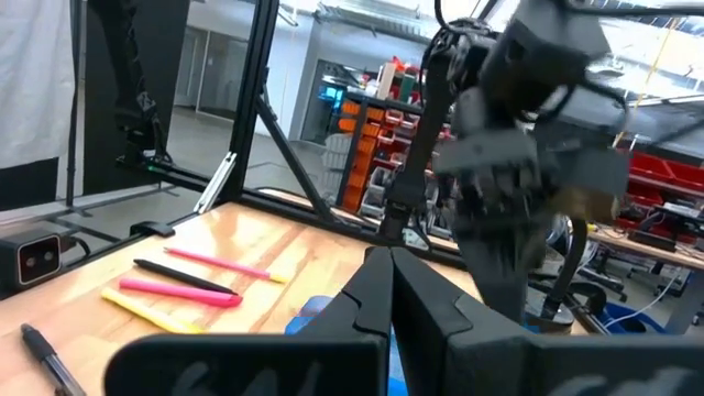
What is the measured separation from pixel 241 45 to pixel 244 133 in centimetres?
444.8

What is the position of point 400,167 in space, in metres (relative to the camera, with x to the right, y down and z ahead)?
(0.095, -0.063, 0.717)

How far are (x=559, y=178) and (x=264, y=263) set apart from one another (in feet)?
1.375

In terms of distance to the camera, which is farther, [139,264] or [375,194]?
[375,194]

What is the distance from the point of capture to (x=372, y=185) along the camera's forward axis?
7.583 feet

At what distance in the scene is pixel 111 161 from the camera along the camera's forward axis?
2.364 m

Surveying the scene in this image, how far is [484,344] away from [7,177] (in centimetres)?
244.5

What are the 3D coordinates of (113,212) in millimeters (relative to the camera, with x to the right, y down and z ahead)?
(-1533, 87, 2263)

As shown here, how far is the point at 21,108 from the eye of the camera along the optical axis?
1.727 m

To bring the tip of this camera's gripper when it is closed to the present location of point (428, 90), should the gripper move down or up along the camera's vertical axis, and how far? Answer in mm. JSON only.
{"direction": "up", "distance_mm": 205}

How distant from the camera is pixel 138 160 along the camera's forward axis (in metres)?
0.784

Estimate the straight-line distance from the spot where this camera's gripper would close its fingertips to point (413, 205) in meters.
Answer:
0.624

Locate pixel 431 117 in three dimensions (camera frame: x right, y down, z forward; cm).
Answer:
(13.9, -14.6, 63.4)

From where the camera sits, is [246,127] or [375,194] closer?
[246,127]

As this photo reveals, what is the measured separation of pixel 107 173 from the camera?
2.367 metres

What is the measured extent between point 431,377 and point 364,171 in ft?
7.766

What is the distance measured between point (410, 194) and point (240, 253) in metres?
0.346

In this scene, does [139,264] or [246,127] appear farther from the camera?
[246,127]

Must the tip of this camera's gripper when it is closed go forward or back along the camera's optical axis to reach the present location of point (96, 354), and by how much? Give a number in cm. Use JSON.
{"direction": "forward", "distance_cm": 19.5}

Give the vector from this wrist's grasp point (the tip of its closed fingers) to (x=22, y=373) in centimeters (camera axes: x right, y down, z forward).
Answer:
(-26.5, 11.6, 16.4)

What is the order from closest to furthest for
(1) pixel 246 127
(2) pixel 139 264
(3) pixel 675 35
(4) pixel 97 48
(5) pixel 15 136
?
1. (2) pixel 139 264
2. (1) pixel 246 127
3. (5) pixel 15 136
4. (4) pixel 97 48
5. (3) pixel 675 35

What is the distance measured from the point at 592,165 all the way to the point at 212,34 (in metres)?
5.261

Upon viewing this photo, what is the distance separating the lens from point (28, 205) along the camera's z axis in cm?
191.4

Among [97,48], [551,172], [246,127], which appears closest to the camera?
[551,172]

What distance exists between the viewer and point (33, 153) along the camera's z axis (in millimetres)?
1849

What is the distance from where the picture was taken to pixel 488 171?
0.810ft

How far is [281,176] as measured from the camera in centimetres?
353.7
